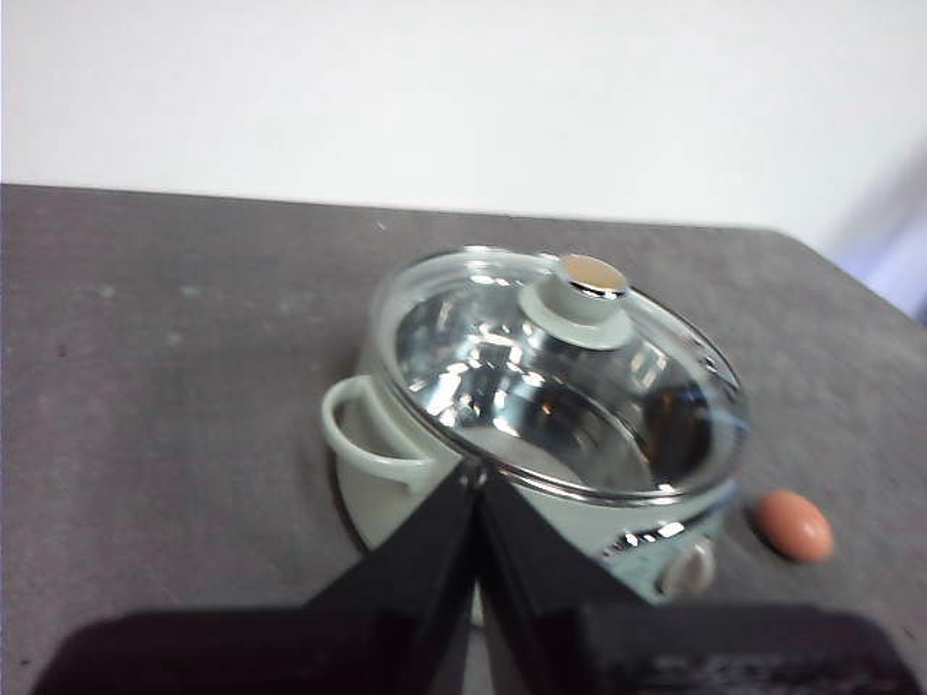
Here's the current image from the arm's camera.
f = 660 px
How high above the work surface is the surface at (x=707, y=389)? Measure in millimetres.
~125 mm
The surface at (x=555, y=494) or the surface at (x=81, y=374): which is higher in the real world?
the surface at (x=555, y=494)
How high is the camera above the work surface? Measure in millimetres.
~355 mm
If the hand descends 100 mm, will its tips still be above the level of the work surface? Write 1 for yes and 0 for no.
1
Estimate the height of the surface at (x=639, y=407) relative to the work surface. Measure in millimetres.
~74 mm
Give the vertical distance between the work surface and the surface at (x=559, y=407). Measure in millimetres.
~44 mm
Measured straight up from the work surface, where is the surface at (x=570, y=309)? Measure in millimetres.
~179 mm
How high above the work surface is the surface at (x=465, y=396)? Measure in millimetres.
~42 mm
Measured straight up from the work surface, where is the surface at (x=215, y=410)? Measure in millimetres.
~0 mm
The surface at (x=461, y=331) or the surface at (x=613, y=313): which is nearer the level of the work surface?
the surface at (x=461, y=331)
